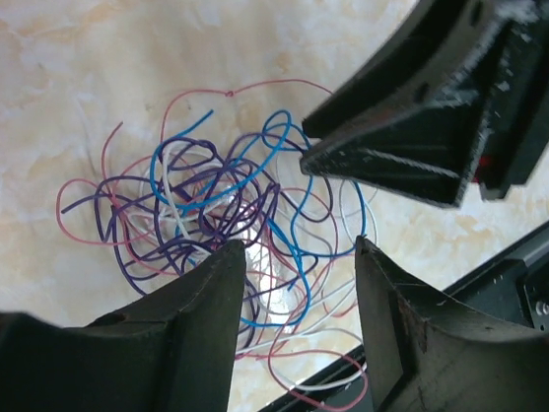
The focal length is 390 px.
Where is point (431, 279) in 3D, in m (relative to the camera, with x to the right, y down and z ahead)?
(0.130, 0.061, 0.314)

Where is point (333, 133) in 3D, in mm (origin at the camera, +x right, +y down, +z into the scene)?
(28, -35, 182)

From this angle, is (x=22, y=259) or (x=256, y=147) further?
(x=256, y=147)

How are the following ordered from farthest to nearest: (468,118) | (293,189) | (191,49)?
(293,189) > (191,49) > (468,118)

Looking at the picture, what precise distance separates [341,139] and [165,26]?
0.131 meters

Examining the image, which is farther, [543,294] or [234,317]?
[543,294]

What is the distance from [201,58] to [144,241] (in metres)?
0.114

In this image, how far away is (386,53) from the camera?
17.2 cm

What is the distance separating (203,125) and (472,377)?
20.8 cm

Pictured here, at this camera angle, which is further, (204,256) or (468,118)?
(204,256)

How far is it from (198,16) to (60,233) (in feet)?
0.484

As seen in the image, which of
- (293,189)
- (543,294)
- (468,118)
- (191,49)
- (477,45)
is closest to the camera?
(477,45)

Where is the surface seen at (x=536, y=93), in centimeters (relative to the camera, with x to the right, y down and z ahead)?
(8.6, -3.7, 12.0)

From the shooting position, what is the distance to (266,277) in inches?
9.81

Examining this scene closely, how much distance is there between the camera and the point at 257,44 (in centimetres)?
25.0

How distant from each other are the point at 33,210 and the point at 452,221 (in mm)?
304

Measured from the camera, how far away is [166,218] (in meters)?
0.223

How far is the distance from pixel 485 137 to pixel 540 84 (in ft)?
0.089

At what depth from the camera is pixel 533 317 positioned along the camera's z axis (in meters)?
0.356

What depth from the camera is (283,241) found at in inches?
9.95

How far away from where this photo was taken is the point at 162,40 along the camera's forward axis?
0.224 meters

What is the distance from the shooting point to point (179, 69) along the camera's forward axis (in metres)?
0.228

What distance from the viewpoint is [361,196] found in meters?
0.284
